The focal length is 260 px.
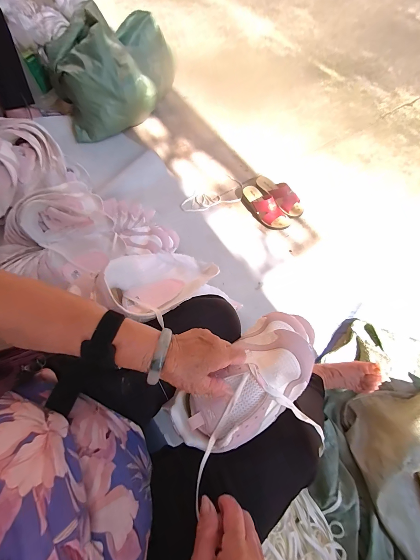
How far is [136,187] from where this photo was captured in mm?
1006

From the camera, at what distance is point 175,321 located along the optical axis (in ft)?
1.344

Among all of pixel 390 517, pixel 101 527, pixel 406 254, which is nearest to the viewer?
pixel 101 527

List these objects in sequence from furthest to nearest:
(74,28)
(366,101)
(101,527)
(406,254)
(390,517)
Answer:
1. (366,101)
2. (74,28)
3. (406,254)
4. (390,517)
5. (101,527)

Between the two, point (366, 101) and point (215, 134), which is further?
point (366, 101)

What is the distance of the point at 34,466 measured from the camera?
0.196 m

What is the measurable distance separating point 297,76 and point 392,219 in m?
0.989

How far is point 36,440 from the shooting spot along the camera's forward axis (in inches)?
8.26

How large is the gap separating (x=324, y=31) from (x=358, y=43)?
0.233 metres

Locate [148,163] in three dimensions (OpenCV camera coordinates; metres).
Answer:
(-0.249, -0.471, 1.034)

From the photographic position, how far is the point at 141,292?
476mm

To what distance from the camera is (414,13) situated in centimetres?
164.1

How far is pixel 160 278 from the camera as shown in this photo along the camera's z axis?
0.506 metres

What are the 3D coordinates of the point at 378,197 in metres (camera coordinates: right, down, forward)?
(0.645, -0.316, 0.984)

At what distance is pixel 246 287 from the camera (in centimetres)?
86.0

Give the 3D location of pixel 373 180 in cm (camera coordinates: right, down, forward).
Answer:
(64.8, -39.3, 101.5)

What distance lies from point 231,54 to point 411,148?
3.304 feet

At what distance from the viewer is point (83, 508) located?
22.9 centimetres

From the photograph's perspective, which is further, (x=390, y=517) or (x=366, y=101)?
(x=366, y=101)

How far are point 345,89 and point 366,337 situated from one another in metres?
1.295

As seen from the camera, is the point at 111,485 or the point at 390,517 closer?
the point at 111,485

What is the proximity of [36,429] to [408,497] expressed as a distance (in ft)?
2.790

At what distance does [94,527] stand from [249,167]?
1.124 meters
